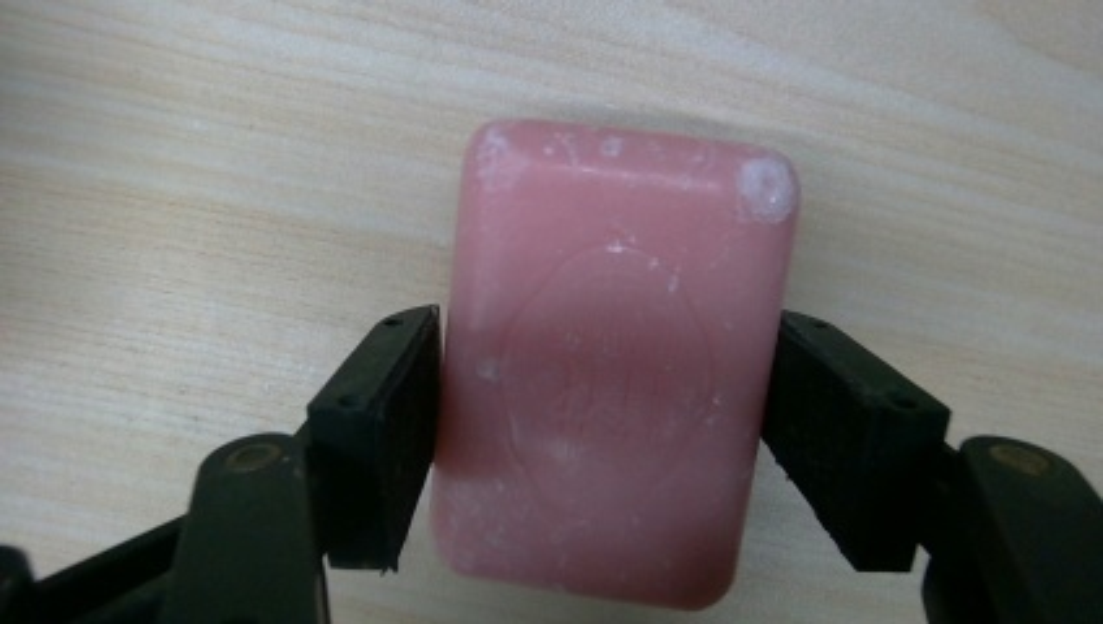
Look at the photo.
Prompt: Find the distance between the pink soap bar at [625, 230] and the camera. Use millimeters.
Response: 80

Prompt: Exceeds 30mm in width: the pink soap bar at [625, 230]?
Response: Yes

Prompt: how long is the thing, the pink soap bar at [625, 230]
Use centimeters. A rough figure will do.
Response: 7

